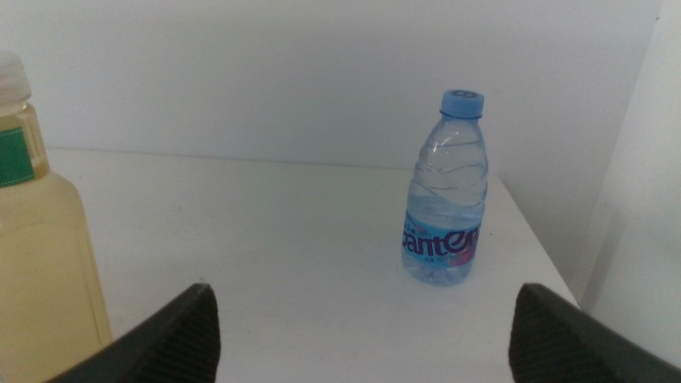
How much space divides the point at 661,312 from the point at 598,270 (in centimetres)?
12.6

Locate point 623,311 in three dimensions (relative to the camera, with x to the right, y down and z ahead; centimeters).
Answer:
(33.0, 14.2, 56.6)

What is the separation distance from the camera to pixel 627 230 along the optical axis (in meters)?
0.567

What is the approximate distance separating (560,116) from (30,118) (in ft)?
1.832

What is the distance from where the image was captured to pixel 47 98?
0.622 m

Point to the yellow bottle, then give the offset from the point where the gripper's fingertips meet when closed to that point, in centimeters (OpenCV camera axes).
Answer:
(43, 255), offset (-15.0, 0.0, 11.5)

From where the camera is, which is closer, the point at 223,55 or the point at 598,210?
the point at 223,55

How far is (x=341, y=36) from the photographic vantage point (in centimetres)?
56.5

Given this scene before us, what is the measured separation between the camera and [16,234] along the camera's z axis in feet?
0.730

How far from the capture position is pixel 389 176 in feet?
2.016

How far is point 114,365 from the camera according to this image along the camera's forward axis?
0.078m

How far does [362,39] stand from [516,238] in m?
0.283

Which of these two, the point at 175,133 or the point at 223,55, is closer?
the point at 223,55

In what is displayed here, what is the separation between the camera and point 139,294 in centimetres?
37.7

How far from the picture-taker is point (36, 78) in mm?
609

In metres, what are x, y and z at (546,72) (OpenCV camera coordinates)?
(0.243, -0.139, 0.572)

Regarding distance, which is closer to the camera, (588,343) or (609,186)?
(588,343)

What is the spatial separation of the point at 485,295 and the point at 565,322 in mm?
326
